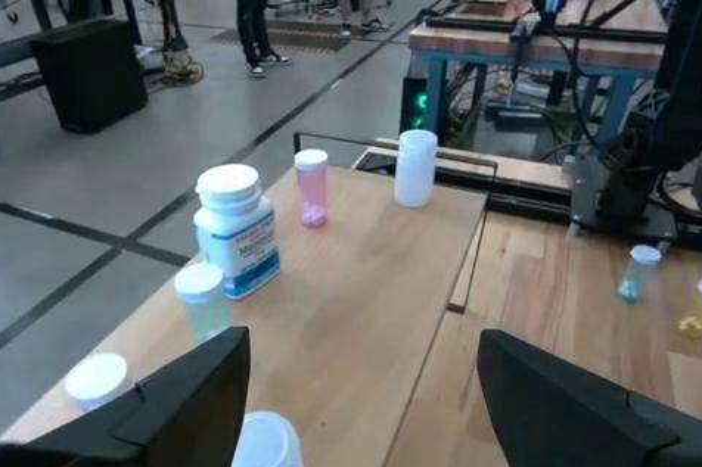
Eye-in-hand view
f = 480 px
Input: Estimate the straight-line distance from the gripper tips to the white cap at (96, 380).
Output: roughly 153 millimetres
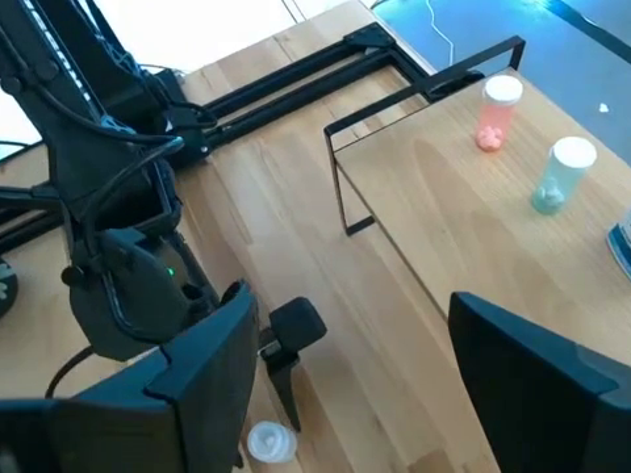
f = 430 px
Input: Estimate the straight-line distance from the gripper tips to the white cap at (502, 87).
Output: roughly 279 millimetres
